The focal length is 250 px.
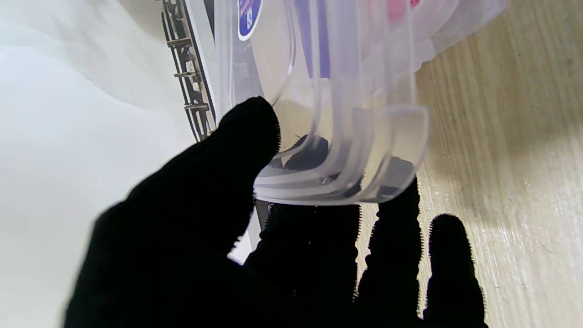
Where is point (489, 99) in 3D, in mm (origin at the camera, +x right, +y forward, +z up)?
(97, 124, 34)

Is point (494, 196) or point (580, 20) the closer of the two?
point (580, 20)

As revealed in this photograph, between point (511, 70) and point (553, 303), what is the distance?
0.112m

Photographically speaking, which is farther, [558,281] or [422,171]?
[422,171]

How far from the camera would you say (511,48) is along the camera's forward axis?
11.2cm

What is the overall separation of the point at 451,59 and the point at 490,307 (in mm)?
143

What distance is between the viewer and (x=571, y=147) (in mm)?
101

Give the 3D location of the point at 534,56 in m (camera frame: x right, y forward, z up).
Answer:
(0.103, 0.106, 0.047)

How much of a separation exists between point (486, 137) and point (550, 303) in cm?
8.5

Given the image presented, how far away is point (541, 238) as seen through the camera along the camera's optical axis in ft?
0.379

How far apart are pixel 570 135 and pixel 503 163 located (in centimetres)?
2.8

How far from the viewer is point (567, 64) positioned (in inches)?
3.80

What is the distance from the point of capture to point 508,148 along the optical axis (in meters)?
0.121

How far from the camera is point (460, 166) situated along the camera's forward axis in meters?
0.143

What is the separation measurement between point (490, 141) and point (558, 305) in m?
0.082

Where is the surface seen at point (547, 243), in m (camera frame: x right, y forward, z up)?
(0.117, 0.113, -0.036)

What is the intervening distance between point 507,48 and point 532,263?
0.104 meters

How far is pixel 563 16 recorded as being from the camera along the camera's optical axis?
0.307 ft

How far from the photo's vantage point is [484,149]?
0.427ft

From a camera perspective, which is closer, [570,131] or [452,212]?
[570,131]

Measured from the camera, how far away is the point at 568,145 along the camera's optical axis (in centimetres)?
10.1
